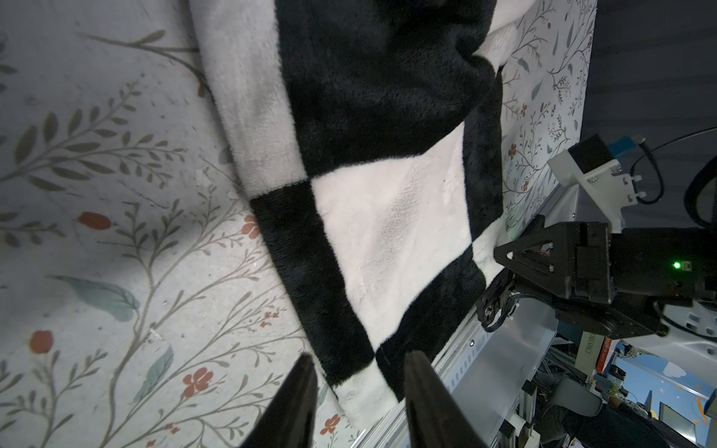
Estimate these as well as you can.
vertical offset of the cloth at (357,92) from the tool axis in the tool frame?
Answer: Up 0.086 meters.
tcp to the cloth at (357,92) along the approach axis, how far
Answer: 0.068 meters.
